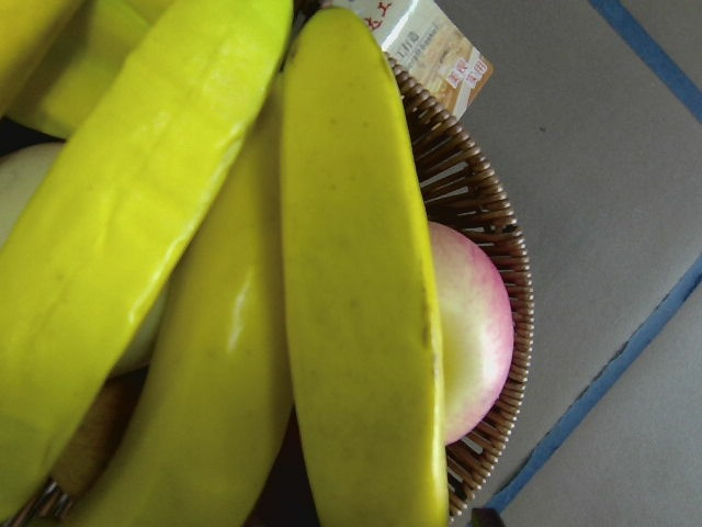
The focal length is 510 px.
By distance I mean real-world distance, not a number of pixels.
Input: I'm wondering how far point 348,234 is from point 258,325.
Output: Looks like 3.3 centimetres.
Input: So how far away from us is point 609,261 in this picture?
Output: That's 24.5 centimetres.
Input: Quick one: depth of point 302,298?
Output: The camera is 11.3 centimetres from point 302,298.
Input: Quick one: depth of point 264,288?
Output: Point 264,288 sits about 12.2 centimetres away.
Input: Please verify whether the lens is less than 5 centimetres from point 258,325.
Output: No.
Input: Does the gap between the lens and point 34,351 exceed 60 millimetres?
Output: Yes.
